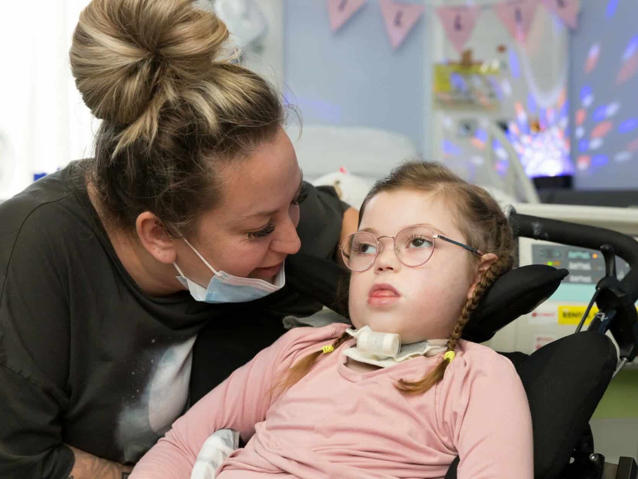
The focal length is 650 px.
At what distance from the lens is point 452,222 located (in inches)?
44.4

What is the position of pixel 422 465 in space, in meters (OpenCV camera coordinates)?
(0.15, 0.33, 0.97)

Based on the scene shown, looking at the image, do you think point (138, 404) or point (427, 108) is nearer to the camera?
point (138, 404)

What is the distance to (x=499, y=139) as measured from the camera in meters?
2.20

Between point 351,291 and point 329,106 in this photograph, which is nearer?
point 351,291

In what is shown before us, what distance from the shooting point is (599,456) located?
0.97 metres

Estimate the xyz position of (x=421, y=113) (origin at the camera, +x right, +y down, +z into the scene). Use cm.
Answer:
(55, -68, 354)

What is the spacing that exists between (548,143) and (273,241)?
293cm

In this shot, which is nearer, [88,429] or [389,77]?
[88,429]

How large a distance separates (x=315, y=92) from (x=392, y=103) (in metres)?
0.42

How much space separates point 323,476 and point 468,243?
0.46m

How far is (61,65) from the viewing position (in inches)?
84.4

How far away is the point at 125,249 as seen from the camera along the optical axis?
1216mm

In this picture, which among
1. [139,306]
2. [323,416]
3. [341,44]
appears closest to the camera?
[323,416]

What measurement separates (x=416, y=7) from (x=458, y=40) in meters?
0.28

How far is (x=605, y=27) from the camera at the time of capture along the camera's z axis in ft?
11.3

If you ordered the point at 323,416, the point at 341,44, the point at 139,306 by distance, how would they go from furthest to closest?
the point at 341,44
the point at 139,306
the point at 323,416

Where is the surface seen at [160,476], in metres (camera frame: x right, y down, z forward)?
(-0.26, 0.38, 1.05)

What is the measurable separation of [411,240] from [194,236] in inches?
15.0

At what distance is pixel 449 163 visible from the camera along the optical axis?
3509 mm

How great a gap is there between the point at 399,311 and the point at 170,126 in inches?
19.0

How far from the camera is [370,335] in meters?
1.06

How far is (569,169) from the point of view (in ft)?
12.4
